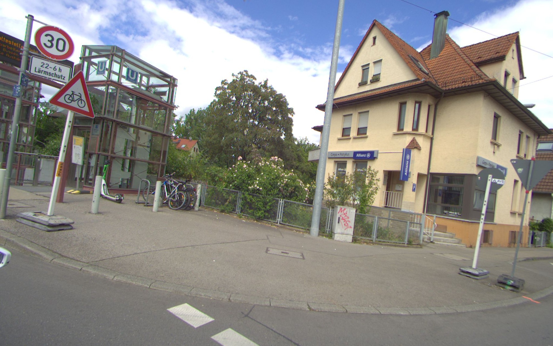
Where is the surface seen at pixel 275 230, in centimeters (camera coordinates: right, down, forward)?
(-8, 152, 899)

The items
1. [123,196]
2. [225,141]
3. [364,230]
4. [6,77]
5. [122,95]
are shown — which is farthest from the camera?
[225,141]

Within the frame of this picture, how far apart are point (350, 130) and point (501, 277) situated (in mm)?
12565

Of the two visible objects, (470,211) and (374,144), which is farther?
(374,144)

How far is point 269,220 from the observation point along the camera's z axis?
995cm

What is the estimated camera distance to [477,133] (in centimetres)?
1375

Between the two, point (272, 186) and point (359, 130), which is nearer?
point (272, 186)

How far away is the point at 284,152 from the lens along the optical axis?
4045 cm

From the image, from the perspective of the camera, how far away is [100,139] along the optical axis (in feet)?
31.7

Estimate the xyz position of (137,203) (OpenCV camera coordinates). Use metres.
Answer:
(-4.48, 0.69, 9.10)

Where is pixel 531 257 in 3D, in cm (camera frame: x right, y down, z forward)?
(1217, 354, 1365)

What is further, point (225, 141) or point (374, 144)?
point (225, 141)

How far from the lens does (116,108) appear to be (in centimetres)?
986

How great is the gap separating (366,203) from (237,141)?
27.0 m

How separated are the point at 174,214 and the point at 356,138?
1275 centimetres

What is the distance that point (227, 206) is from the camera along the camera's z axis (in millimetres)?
10563

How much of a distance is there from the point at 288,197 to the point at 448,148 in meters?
9.72

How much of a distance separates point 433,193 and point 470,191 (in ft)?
8.32

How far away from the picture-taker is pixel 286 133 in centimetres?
4490

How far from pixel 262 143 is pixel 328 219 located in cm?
2934

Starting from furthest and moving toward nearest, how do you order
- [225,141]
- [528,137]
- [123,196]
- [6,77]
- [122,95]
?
1. [225,141]
2. [528,137]
3. [6,77]
4. [122,95]
5. [123,196]

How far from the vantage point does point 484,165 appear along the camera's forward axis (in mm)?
13772

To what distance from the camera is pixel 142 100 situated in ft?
35.7
